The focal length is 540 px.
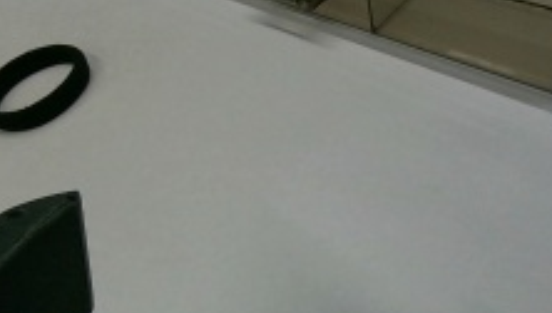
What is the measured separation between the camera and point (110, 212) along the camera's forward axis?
0.18 metres

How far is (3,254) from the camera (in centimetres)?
6.8

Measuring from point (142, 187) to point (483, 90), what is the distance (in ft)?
0.39

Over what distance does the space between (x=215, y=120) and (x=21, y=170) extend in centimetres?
7.5

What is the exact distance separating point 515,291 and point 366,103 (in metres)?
0.08

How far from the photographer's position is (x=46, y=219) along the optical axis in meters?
0.08

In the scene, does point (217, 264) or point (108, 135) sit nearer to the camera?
point (217, 264)

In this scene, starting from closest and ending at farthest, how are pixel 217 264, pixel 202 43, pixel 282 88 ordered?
pixel 217 264, pixel 282 88, pixel 202 43

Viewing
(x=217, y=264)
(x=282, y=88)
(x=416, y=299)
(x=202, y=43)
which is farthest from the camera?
(x=202, y=43)

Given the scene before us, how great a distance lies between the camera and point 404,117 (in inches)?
6.96

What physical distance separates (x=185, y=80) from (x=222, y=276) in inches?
3.72

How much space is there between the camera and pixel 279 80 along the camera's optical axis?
205mm

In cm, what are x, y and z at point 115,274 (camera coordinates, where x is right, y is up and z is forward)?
(-4.7, -3.5, 16.1)

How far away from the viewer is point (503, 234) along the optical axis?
5.52 inches

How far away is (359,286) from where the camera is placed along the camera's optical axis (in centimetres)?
14.0

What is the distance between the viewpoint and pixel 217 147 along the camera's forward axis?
0.19 metres

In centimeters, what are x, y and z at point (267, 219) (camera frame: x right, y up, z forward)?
(-0.2, -1.9, 16.2)

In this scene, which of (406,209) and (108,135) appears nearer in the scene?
(406,209)

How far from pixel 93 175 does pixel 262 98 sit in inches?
2.59

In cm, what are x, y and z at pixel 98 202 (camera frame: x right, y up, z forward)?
(-5.9, -1.6, 18.3)

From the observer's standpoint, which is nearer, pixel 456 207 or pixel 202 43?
pixel 456 207

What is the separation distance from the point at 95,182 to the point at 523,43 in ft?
0.48

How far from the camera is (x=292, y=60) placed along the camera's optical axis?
212mm
